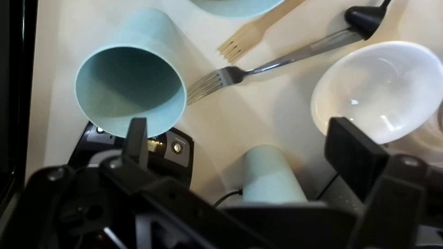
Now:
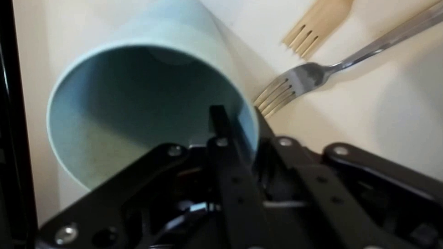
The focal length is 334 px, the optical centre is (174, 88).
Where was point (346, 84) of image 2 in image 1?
[256, 83]
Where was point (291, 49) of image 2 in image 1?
[222, 55]
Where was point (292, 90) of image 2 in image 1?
[221, 82]
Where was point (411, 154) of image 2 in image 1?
[294, 136]
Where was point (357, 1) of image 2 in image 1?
[267, 32]
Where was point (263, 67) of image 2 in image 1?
[205, 63]
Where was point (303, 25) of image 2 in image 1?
[232, 41]
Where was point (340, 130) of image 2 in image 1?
[250, 114]
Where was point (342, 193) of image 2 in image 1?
on the gripper
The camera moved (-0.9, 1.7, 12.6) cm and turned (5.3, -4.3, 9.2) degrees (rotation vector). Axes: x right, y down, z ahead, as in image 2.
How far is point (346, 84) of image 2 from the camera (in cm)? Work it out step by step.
Match in image 1: (256, 83)
Lens distortion: small
With the camera's turn undone = (256, 83) rotated by (-5.3, 4.3, -9.2) degrees = (284, 99)
Parallax in x = 284 - 346 = -62 px
Pixels from centre = 284 - 174 = 110 px
Depth = (focal length * move right - pixels from centre * move ahead) / parallax = (334 * (-0.9) - 110 * 12.6) / (-62) = (-300.6 - 1386) / (-62) = -1686.6 / (-62) = 27.2 cm
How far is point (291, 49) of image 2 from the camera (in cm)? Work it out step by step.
Match in image 1: (222, 55)
Lens distortion: small
With the camera's turn undone = (222, 55) rotated by (-5.3, 4.3, -9.2) degrees = (244, 76)
Parallax in x = 244 - 291 = -47 px
Pixels from centre = 244 - 174 = 70 px
Depth = (focal length * move right - pixels from centre * move ahead) / parallax = (334 * (-0.9) - 70 * 12.6) / (-47) = (-300.6 - 882) / (-47) = -1182.6 / (-47) = 25.2 cm
